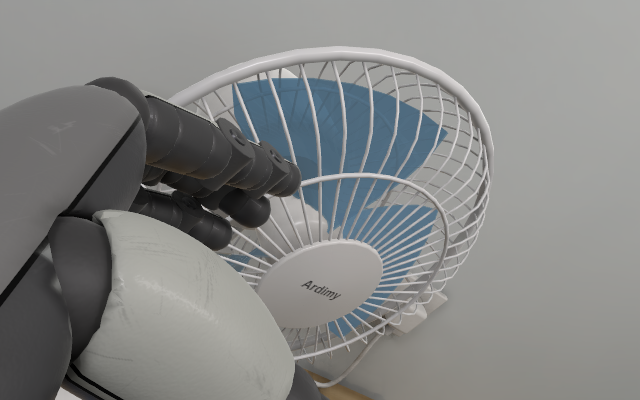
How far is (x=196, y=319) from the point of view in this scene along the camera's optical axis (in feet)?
0.26

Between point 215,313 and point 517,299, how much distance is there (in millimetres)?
772

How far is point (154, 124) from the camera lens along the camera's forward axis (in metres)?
0.12

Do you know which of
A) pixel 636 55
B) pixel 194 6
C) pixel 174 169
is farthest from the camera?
pixel 636 55

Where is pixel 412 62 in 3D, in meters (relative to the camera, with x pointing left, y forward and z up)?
(-0.048, 0.316, 0.071)

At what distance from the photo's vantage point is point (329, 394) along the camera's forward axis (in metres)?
0.79

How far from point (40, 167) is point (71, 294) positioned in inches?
0.71

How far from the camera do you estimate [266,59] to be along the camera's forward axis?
290mm

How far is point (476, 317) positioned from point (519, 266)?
0.10 meters

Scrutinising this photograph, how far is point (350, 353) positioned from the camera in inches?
31.55

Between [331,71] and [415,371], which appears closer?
[331,71]

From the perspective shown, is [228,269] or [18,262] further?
[228,269]

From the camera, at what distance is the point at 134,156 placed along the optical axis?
0.10 metres

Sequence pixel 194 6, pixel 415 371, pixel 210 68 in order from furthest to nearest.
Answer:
1. pixel 415 371
2. pixel 210 68
3. pixel 194 6

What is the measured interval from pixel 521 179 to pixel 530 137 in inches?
2.14

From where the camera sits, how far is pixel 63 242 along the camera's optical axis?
73 mm

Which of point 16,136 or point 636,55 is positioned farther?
point 636,55

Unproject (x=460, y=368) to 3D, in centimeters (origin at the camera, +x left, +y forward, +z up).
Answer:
(-20.0, 86.9, -24.0)

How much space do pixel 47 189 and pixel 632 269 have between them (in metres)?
0.85

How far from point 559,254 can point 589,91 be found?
0.23 m

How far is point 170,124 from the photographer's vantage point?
0.12 meters

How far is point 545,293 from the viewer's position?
797 mm

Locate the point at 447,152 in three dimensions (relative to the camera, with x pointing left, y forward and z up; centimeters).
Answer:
(-13.0, 62.3, 4.8)
